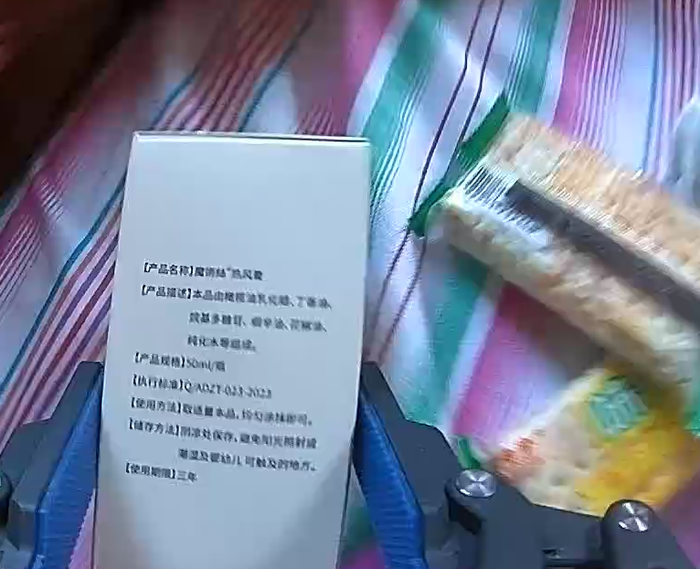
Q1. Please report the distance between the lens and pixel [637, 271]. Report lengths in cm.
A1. 14.0 centimetres

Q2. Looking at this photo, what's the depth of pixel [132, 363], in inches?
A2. 4.1 inches

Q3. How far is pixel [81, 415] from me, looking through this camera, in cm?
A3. 9.4 centimetres

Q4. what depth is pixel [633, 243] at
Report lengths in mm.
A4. 144 millimetres

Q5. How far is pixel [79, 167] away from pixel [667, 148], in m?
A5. 0.221 metres

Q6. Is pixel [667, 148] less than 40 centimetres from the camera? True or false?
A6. true

